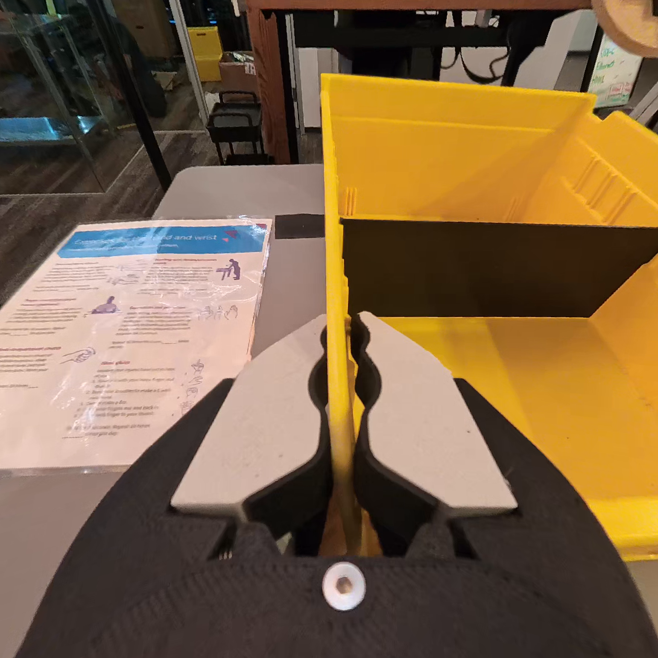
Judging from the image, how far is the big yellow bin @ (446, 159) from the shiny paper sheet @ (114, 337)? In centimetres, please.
approx. 30.7 centimetres
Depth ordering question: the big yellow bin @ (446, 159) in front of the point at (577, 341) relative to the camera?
no
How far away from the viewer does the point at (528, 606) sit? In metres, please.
approx. 0.043 metres
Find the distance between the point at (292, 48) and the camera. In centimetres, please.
approx. 311.8 centimetres
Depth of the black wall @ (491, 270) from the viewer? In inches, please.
approx. 8.2 inches
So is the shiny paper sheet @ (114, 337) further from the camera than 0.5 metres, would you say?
no
